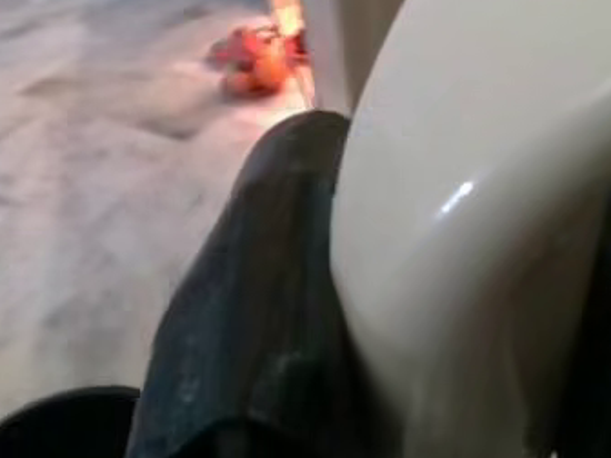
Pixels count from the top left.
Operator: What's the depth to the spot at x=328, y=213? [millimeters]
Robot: The spot at x=328, y=213 sits 66mm from the camera.
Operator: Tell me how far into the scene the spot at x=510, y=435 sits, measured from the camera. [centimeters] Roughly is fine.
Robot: The depth of the spot at x=510, y=435 is 7cm.
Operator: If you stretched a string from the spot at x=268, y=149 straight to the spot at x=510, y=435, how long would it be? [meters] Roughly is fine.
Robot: The 3D distance between the spot at x=268, y=149 and the spot at x=510, y=435 comes to 0.04m.
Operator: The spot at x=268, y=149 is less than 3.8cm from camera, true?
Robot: Nope.
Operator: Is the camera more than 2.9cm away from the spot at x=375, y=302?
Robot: Yep.
